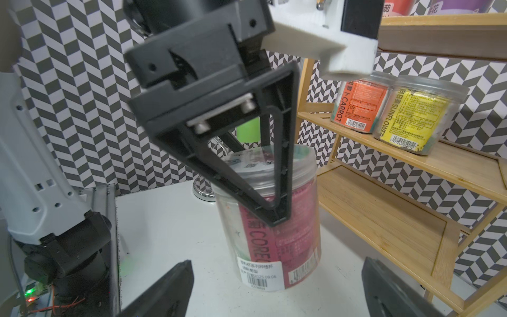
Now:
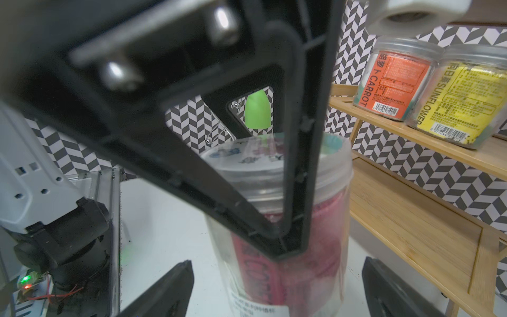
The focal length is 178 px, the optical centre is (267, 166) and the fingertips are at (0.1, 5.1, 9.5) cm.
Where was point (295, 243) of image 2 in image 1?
[283, 213]
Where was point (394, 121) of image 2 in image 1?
[363, 134]
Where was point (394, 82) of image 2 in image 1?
[360, 102]
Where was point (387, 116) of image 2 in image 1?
[357, 129]
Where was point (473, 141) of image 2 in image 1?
[422, 149]
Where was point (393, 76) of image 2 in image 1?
[359, 98]
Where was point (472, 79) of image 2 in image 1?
[415, 101]
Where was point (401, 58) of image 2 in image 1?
[364, 84]
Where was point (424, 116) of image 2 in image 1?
[384, 130]
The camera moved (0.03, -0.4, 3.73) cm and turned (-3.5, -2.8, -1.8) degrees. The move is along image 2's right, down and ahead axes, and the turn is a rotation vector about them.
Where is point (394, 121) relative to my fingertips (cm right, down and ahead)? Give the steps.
In image 1: (363, 134)
Lens distortion: small
Without the rotation = (363, 134) rotated by (3.5, 2.8, 1.8) degrees = (377, 125)
Parallax in x = 377 - 394 = -17 px
Pixels from centre = 377 - 267 = 110 px
Depth = (focal length * move right - pixels from centre * move ahead) / parallax = (178 * 0.03 - 110 * 3.73) / (-17) = (5.34 - 410.3) / (-17) = -404.96 / (-17) = 23.8 cm
Right of the camera ~ 16.9 cm
Down from the camera ~ -5.7 cm
Offset = (right, down, depth) - fingertips = (16.9, -5.7, 23.8) - (0.1, 5.1, 9.5) = (16.8, -10.8, 14.3) cm
Would closing now pinch that exact spot? no
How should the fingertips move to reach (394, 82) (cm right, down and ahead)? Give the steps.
In image 1: (360, 102)
Lens distortion: small
Without the rotation = (360, 102) rotated by (3.5, 2.8, 1.8) degrees = (376, 91)
Parallax in x = 376 - 394 = -18 px
Pixels from centre = 376 - 267 = 109 px
Depth = (focal length * move right - pixels from centre * move ahead) / parallax = (178 * 0.03 - 109 * 3.73) / (-18) = (5.34 - 406.57) / (-18) = -401.23 / (-18) = 22.3 cm
Right of the camera ~ 15.9 cm
Down from the camera ~ -10.0 cm
Offset = (right, down, depth) - fingertips = (15.9, -10.0, 22.3) - (0.1, 5.1, 9.5) = (15.8, -15.1, 12.8) cm
Would closing now pinch that exact spot? no
